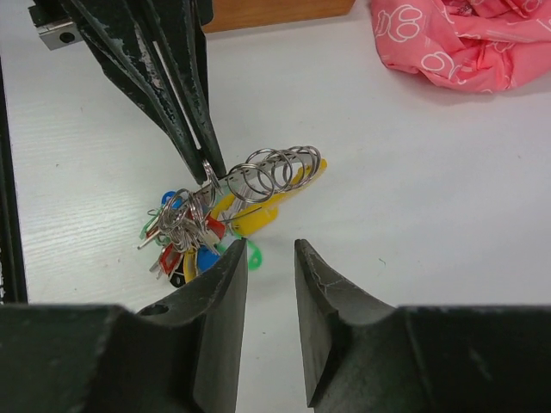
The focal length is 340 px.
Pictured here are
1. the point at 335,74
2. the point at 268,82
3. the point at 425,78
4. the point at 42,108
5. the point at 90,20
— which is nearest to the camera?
the point at 90,20

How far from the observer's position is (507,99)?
0.445 meters

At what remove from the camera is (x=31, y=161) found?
285mm

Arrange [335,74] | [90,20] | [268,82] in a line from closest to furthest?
[90,20]
[268,82]
[335,74]

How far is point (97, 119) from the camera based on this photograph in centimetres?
30.8

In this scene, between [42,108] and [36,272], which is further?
[42,108]

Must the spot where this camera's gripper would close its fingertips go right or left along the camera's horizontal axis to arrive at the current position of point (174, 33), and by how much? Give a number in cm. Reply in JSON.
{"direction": "left", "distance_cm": 3.3}

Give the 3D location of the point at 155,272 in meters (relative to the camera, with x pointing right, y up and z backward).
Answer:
(-0.101, -0.055, -0.283)

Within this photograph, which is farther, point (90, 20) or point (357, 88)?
point (357, 88)

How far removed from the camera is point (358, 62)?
0.402 m

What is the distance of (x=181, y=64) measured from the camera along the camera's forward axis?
121 mm

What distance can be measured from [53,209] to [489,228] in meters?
0.439

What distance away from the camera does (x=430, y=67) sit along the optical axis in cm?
37.2

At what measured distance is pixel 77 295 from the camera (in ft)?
0.869

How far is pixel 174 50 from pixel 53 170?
0.231 metres

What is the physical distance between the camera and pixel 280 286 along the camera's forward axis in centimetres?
30.4

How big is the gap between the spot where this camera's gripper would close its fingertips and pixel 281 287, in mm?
164

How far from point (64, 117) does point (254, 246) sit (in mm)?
209

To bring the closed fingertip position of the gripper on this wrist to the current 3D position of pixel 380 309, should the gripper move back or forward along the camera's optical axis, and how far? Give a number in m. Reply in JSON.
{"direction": "back", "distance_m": 0.075}

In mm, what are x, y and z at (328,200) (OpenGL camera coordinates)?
(54, 8, -340)

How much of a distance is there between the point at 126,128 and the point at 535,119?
50.7cm

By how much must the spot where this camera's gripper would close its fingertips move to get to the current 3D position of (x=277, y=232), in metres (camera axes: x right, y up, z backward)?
(0.004, -0.007, -0.168)

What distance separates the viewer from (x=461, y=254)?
0.358 metres

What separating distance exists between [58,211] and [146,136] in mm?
99

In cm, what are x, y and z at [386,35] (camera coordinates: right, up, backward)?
(13.2, 20.3, -39.3)

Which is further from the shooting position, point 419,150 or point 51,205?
point 419,150

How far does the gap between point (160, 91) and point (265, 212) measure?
0.199 meters
